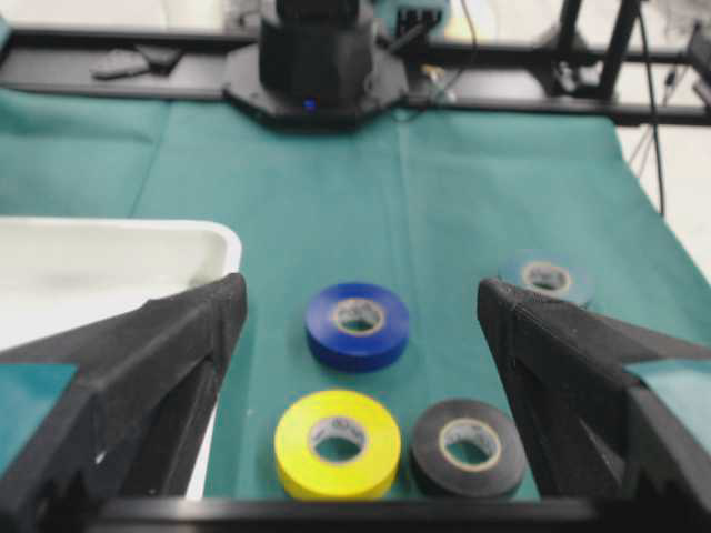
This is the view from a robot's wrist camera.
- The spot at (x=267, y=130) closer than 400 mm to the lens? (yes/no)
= No
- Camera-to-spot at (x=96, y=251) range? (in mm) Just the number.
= 541
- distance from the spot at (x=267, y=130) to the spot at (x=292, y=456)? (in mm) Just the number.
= 425
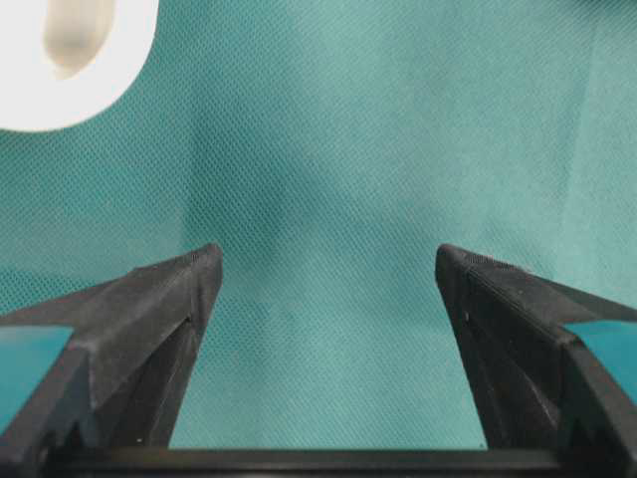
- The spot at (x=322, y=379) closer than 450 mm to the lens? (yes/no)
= Yes
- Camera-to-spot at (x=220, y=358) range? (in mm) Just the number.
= 208
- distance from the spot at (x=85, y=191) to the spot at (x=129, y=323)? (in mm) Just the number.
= 107
